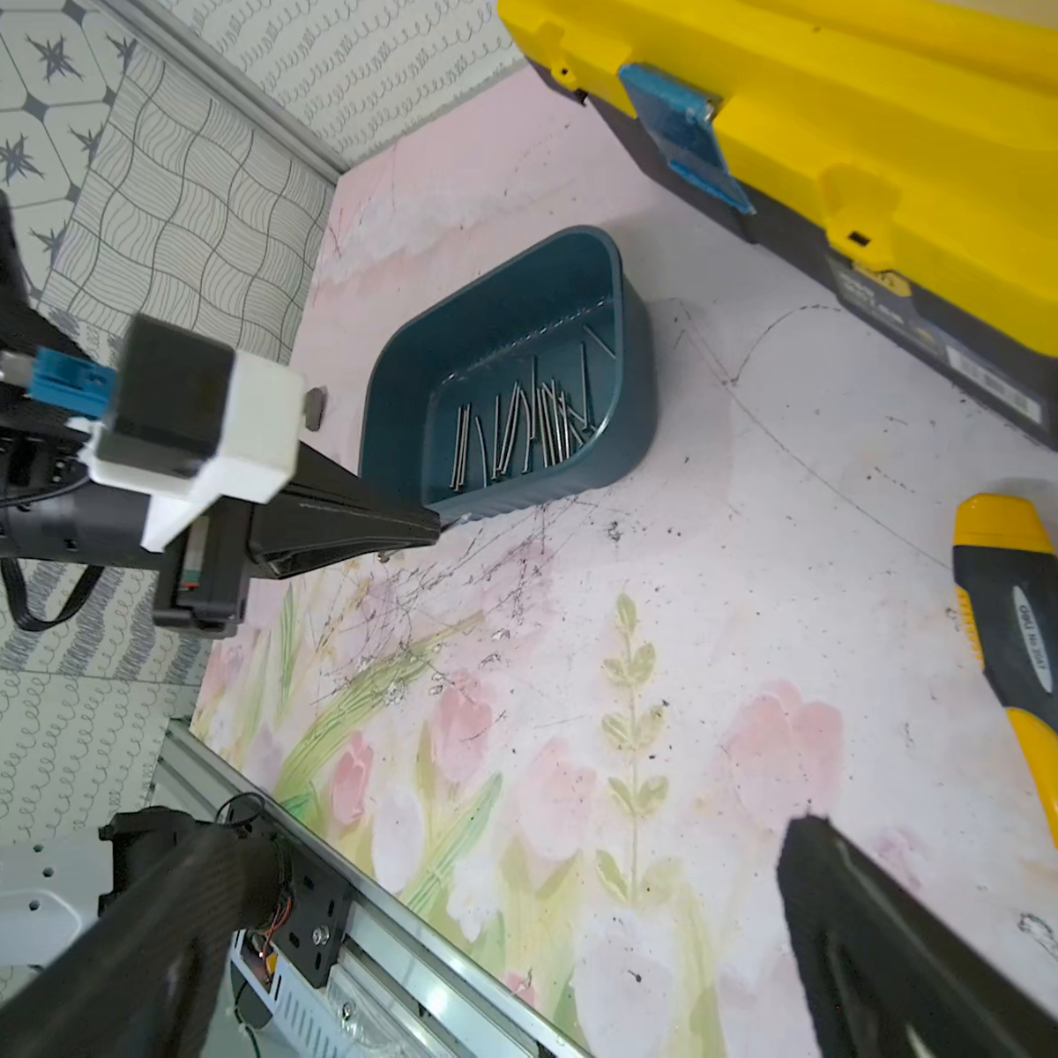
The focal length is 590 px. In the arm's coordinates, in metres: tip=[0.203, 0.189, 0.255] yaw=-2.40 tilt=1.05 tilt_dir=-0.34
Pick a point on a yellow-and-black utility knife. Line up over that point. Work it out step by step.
Yellow-and-black utility knife: pixel (1031, 641)
Going straight down, the gripper lands at: (850, 818)
Offset right in the image ≈ 0.079 m
Offset up in the image ≈ 0.060 m
Image right, in the arm's axes = (cos(yaw), sin(yaw)) = (cos(-2.40), sin(-2.40)) = (-0.737, -0.675)
Image up, in the arm's axes = (-sin(yaw), cos(yaw)) = (0.675, -0.737)
Move = offset right * image right + offset up * image up = 0.079 * (-0.737, -0.675) + 0.060 * (0.675, -0.737) = (-0.018, -0.098) m
Goal = tip + move = (0.203, 0.189) + (-0.018, -0.098) = (0.185, 0.091) m
Length of the move = sqrt((-0.018)^2 + (-0.098)^2) = 0.100 m
Lined up before the move (within 0.02 m)? 0.100 >= 0.02, so no
